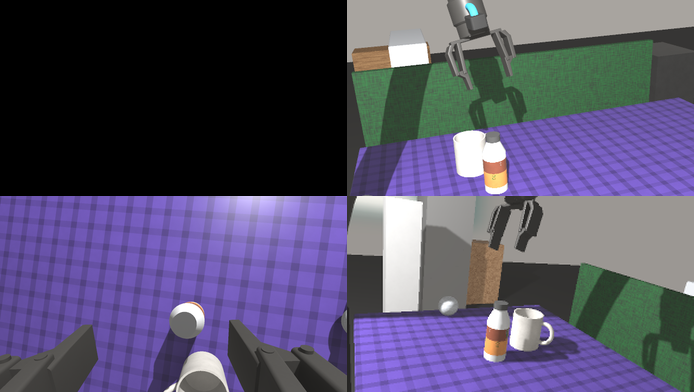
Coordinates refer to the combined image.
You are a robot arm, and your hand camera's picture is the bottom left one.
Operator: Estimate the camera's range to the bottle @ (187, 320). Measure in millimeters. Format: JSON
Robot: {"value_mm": 223}
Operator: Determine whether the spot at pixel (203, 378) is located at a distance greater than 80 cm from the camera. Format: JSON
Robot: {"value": false}
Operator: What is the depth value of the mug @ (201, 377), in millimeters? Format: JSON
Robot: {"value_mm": 341}
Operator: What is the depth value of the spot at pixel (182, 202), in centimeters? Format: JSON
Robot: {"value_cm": 35.5}
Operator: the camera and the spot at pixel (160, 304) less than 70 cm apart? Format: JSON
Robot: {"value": true}
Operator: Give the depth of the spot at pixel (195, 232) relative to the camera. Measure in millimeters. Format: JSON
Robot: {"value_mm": 350}
